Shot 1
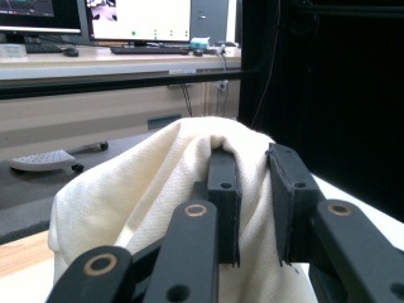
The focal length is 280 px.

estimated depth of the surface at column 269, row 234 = 3.6 inches
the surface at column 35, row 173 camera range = 70.8 inches
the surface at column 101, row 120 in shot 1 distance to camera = 57.3 inches
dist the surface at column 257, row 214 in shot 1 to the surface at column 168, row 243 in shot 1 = 1.6 inches
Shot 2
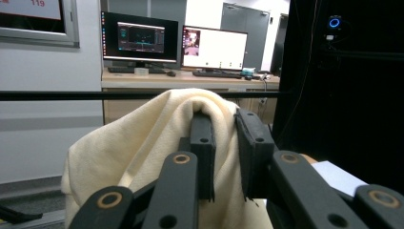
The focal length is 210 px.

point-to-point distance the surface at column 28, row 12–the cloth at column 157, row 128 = 54.8 inches
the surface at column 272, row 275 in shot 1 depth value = 3.5 inches
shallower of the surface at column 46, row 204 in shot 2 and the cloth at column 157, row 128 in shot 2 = the cloth at column 157, row 128 in shot 2
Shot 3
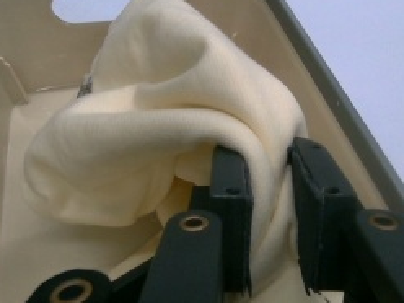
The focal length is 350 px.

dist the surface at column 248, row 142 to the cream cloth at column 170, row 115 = 1.1 inches
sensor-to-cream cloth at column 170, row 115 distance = 4.3 inches
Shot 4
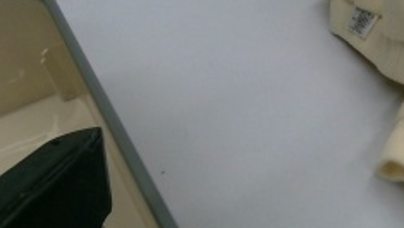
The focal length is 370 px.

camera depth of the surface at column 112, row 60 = 11.5 inches
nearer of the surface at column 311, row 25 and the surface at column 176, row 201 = the surface at column 176, row 201
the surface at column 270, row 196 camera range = 8.2 inches
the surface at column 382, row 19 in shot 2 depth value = 48.0 inches
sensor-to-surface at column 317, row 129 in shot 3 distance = 7.3 inches
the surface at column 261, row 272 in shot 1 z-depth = 3.5 inches
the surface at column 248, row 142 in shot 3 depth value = 3.7 inches
